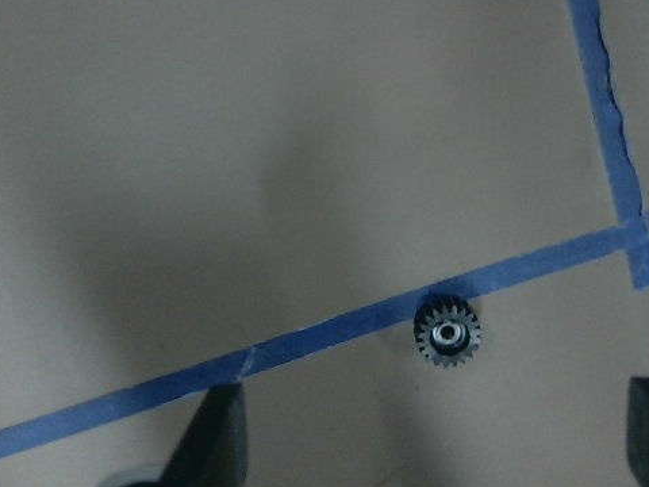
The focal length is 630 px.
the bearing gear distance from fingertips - 2.0 in
